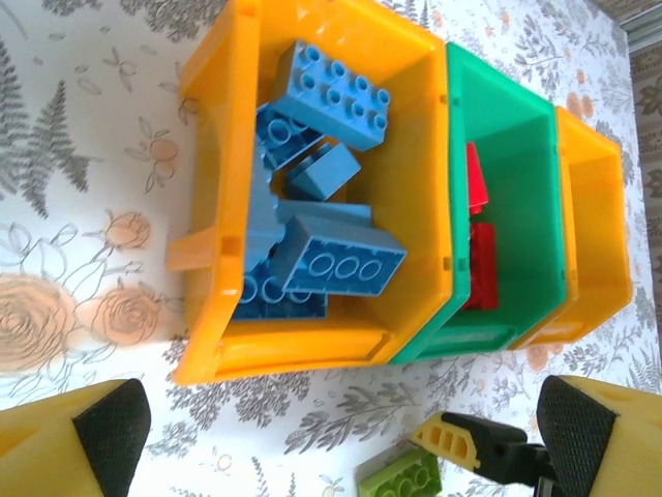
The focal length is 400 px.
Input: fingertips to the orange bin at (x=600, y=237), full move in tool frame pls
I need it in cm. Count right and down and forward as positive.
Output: (+23.7, +7.6, +26.0)
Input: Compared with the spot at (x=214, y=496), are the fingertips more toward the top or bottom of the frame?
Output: Top
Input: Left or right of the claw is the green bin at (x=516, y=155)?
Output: right
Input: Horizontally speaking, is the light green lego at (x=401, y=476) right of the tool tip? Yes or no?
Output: Yes
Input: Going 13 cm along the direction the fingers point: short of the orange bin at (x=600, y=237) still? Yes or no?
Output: Yes
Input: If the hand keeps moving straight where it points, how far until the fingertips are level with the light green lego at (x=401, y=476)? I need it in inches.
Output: 4.1
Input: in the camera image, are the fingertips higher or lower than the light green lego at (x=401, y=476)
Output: Higher
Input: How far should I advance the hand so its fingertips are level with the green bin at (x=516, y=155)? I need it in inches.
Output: 9.1
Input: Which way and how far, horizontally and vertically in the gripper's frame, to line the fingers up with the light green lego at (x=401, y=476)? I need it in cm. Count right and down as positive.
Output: (+4.2, +17.9)
